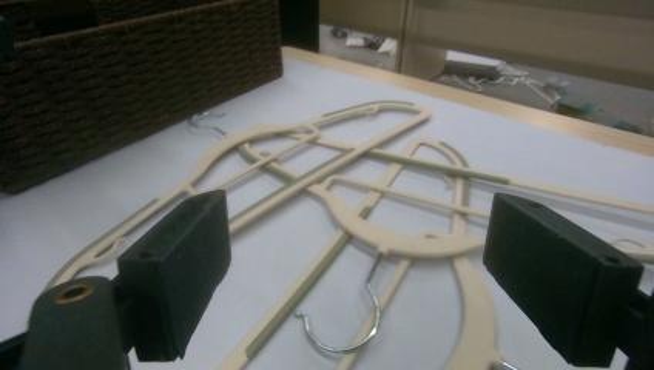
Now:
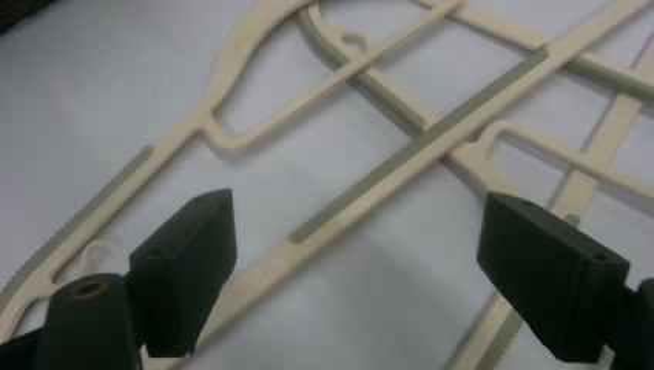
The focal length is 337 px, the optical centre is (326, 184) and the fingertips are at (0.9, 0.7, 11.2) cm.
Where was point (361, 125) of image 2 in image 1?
[265, 184]
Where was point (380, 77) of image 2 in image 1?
[276, 166]
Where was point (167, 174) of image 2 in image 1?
[164, 209]
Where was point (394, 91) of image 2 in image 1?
[282, 169]
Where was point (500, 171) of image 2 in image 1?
[335, 196]
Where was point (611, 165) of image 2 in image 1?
[389, 188]
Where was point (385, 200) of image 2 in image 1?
[273, 209]
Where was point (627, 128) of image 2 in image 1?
[396, 174]
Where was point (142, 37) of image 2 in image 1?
[156, 161]
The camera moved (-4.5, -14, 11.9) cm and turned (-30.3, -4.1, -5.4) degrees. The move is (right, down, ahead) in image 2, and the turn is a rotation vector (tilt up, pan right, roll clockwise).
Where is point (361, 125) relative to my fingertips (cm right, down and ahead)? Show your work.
Same point in image 1: (265, 184)
Lens distortion: small
With the camera's turn undone = (265, 184) rotated by (30.3, 4.1, 5.4) degrees = (292, -18)
Parallax in y = -18 − 125 = -143 px
Pixels from centre = -18 − 184 = -202 px
Depth = (focal length × move down − pixels from centre × move ahead) ÷ parallax = (337 × (-14) − (-202) × 11.9) ÷ (-143) = (-4718 − (-2403.8)) ÷ (-143) = -2314.2 ÷ (-143) = 16.2 cm
Right of the camera = (x − centre x) × depth ÷ focal length = (361 − 326) × 16.2 ÷ 337 = 1.7 cm
Down from the camera = (y − centre y) × depth ÷ focal length = (125 − 184) × 16.2 ÷ 337 = -2.8 cm
From the fingertips = (right, down, depth) − fingertips = (1.7, -2.8, 16.2) − (0.9, 0.7, 11.2) = (0.8, -3.5, 5.0) cm
If I closed now, would that point be between the fingertips? no
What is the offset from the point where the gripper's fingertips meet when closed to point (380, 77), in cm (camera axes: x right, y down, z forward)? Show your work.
Same point in image 1: (276, 166)
Lens distortion: small
With the camera's turn undone = (276, 166) rotated by (30.3, 4.1, 5.4) degrees = (306, -41)
Parallax in y = -41 − 77 = -118 px
Pixels from centre = -41 − 184 = -225 px
Depth = (focal length × move down − pixels from centre × move ahead) ÷ parallax = (337 × (-14) − (-225) × 11.9) ÷ (-118) = (-4718 − (-2677.5)) ÷ (-118) = -2040.5 ÷ (-118) = 17.3 cm
Right of the camera = (x − centre x) × depth ÷ focal length = (380 − 326) × 17.3 ÷ 337 = 2.8 cm
Down from the camera = (y − centre y) × depth ÷ focal length = (77 − 184) × 17.3 ÷ 337 = -5.5 cm
From the fingertips = (right, down, depth) − fingertips = (2.8, -5.5, 17.3) − (0.9, 0.7, 11.2) = (1.9, -6.2, 6.1) cm
If I closed now, would that point be between the fingertips? no
